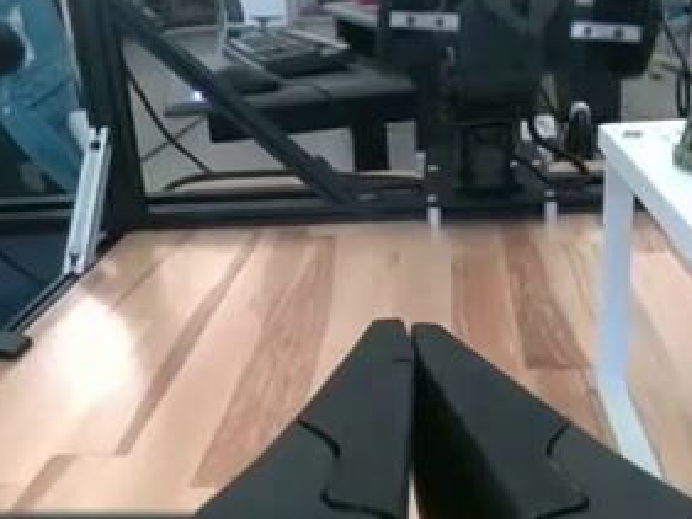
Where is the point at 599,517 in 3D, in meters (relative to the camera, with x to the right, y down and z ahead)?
(0.018, 0.018, 0.058)

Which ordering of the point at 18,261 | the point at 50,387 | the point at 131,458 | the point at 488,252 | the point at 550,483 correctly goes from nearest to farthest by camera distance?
the point at 550,483 < the point at 131,458 < the point at 50,387 < the point at 488,252 < the point at 18,261

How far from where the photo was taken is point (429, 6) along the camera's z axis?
56.1cm

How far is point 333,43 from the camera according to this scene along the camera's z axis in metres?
1.326

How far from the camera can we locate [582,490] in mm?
62

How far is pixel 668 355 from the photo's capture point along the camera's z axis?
0.494 meters

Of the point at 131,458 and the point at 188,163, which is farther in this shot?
the point at 188,163

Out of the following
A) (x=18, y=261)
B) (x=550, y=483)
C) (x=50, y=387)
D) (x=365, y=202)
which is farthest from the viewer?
(x=18, y=261)

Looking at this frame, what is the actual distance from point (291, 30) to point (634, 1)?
3.645 feet

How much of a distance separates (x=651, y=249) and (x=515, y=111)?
0.180 m

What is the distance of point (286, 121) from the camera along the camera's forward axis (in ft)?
3.696

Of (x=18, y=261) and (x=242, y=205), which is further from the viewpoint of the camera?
(x=18, y=261)

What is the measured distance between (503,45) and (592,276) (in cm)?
19.1

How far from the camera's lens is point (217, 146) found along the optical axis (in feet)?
2.995

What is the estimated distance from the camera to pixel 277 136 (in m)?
0.766

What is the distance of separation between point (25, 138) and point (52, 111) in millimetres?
92

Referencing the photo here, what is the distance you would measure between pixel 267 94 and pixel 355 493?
1.096 metres

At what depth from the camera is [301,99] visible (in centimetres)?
111.5

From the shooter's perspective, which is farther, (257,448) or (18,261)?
(18,261)

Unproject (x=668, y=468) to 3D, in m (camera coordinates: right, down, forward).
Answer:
(0.156, 0.101, 0.396)

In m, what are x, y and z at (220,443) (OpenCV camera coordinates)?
(-0.069, 0.101, 0.447)

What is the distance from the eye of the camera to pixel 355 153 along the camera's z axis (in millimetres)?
1217

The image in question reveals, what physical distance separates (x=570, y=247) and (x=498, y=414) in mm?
625
